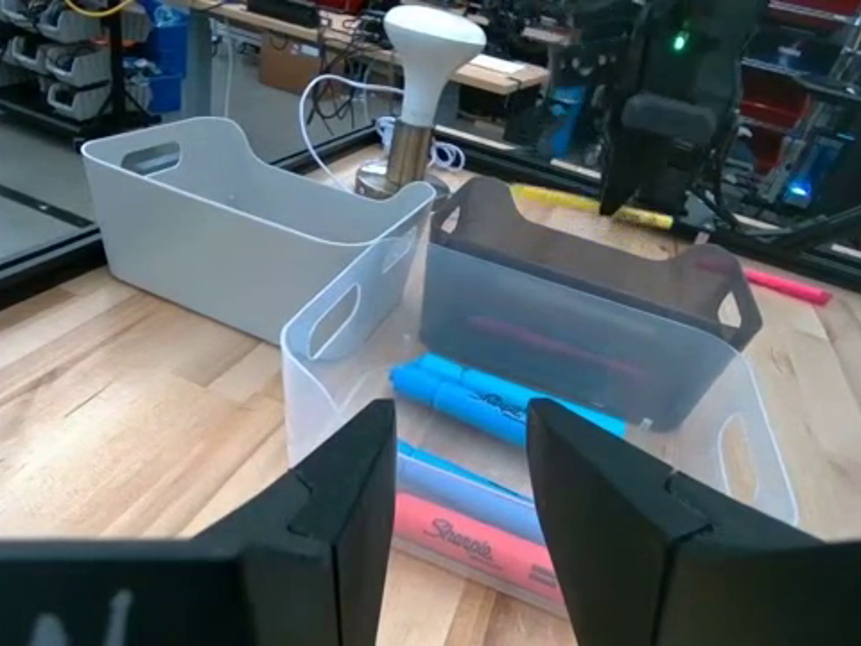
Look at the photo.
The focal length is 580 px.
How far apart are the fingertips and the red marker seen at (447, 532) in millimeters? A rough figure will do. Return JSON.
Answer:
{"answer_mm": 144}
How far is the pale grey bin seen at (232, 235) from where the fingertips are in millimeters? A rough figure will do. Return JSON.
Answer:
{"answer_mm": 241}
